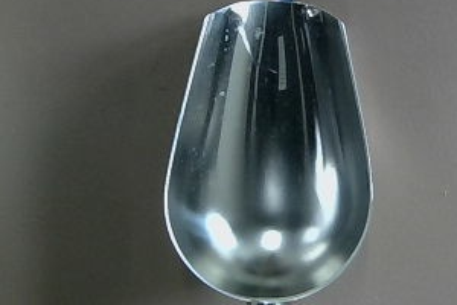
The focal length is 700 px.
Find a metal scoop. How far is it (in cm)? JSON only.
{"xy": [268, 185], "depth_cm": 34.2}
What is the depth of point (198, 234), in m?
0.334
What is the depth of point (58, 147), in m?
0.378
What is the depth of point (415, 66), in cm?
37.4
